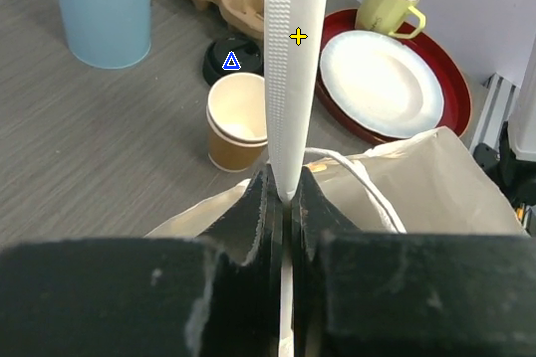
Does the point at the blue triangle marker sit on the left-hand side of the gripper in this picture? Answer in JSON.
{"answer": true}
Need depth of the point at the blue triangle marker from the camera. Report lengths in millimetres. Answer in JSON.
{"answer_mm": 536}
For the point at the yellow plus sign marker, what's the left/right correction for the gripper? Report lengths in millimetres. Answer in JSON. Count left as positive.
{"left_mm": -4}
